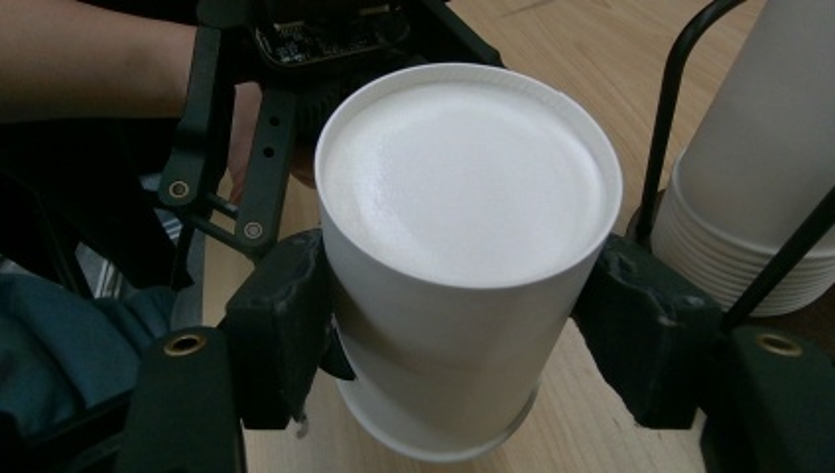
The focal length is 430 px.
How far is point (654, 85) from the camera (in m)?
0.33
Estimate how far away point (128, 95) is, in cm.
23.5
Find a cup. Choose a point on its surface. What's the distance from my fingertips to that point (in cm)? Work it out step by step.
Where the fingertips would meet: pixel (450, 261), depth ≈ 11.2 cm
Cup: pixel (463, 198), depth ≈ 7.6 cm
Ahead = object depth - fingertip depth = 7.6 - 11.2 = -3.6 cm
Right of the fingertips ≈ 0.0 cm
Down from the fingertips ≈ -1.3 cm
Total distance = √(ahead² + right² + down²) = √((-3.6)² + 0.0² + (-1.3)²) = 3.8 cm
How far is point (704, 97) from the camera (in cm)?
30.6
